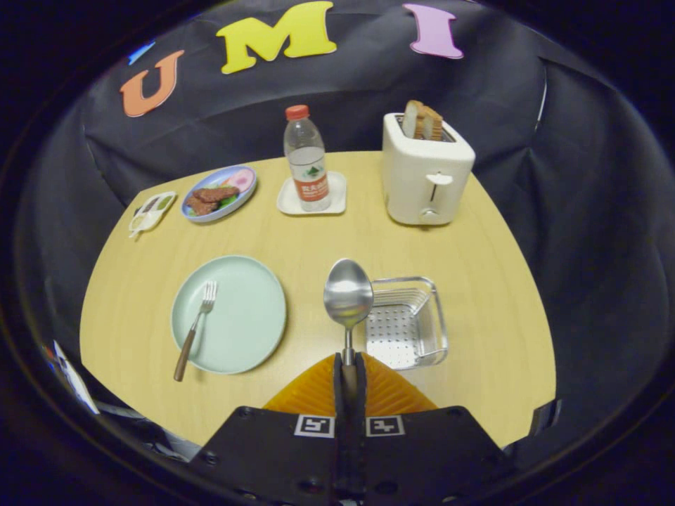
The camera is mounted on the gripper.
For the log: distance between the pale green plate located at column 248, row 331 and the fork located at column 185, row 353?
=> Approx. 10.8 cm.
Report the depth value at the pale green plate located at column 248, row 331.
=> Approx. 28.4 cm.
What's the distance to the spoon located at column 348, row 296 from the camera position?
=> Approx. 15.0 cm.
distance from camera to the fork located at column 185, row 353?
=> Approx. 23.2 cm.
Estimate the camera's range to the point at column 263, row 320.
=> Approx. 29.3 cm.
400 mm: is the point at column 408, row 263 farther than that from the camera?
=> No.
